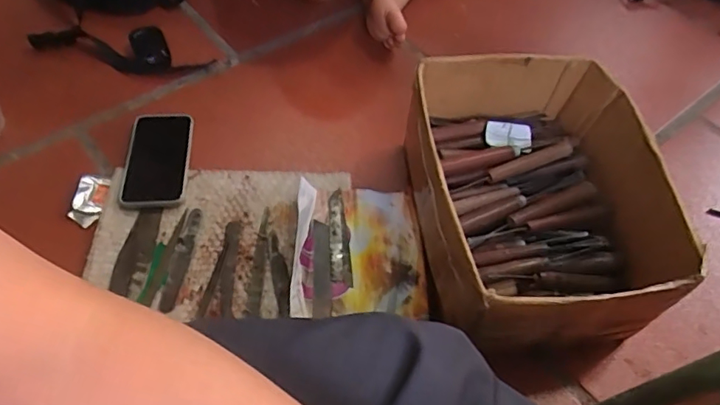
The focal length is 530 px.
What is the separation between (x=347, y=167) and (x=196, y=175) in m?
0.199

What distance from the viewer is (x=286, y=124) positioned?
762mm

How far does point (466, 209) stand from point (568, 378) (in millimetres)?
213

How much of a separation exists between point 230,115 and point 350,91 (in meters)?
0.184

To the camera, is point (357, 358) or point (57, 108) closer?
point (357, 358)

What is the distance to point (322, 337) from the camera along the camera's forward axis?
335 millimetres

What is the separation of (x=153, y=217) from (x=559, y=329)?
0.479 m

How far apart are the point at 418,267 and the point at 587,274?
18.7cm

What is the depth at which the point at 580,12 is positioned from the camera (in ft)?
3.167

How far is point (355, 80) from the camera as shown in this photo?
0.838 m

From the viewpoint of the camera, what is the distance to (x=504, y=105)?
698 mm

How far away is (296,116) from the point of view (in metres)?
0.772

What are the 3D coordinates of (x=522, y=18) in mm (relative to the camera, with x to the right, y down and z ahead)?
(298, -336, 983)

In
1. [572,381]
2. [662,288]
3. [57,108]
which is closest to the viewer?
[662,288]

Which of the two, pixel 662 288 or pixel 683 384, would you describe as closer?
pixel 683 384

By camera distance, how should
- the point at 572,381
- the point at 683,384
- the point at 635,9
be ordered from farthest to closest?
the point at 635,9 > the point at 572,381 > the point at 683,384

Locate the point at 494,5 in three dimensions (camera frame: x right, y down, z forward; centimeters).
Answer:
(25.3, -37.0, 100.8)

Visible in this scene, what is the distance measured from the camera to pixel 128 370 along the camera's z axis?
252 millimetres

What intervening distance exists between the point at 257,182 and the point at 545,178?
362 millimetres

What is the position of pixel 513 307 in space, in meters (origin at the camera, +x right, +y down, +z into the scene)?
(0.133, 0.091, 0.463)

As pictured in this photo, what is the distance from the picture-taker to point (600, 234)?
609 millimetres

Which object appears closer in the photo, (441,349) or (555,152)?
(441,349)

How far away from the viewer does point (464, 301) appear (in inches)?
19.33
